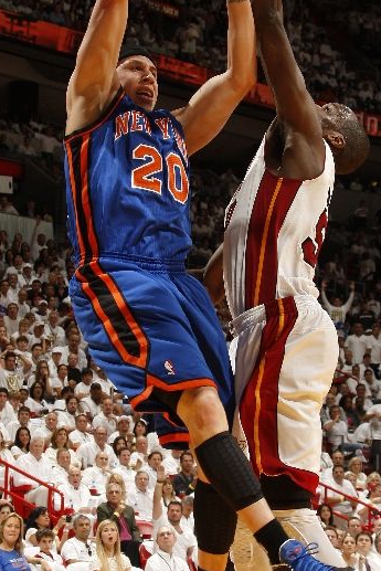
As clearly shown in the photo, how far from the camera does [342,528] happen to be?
1387 centimetres

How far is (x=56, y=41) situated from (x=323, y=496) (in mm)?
12573

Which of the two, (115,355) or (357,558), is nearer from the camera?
(115,355)

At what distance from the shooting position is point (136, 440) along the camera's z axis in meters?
13.7

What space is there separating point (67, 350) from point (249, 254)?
11.5 meters

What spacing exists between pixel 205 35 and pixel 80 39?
16.3ft

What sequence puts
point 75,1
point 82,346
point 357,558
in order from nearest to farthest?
point 357,558 < point 82,346 < point 75,1

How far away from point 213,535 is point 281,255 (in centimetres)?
107

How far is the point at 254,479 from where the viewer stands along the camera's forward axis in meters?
3.86

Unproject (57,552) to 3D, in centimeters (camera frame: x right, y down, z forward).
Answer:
(-120, 243, 1096)

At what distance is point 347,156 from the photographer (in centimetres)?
491

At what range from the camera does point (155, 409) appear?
13.5 feet

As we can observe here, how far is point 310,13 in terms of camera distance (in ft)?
103

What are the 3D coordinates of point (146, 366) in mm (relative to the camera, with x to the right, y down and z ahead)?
(-146, 268, 3972)

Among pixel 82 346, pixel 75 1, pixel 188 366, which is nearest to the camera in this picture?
pixel 188 366

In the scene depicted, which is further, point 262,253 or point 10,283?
point 10,283

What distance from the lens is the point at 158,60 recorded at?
983 inches

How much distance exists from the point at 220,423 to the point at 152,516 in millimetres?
8663

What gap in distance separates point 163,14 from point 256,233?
2318 cm

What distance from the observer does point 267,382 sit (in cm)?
430

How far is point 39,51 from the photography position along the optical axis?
2350 cm

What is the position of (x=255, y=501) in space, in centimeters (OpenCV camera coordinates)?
(21, 69, 383)

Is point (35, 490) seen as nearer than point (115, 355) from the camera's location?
No
